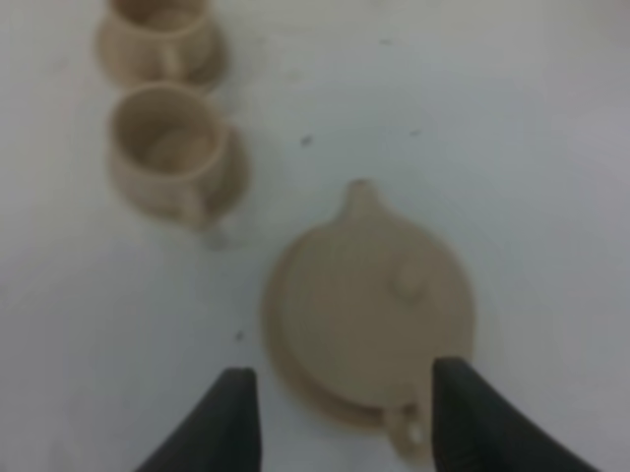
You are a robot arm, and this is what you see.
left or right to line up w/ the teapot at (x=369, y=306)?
Looks like right.
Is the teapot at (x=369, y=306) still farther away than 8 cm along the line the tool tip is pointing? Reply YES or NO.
YES.
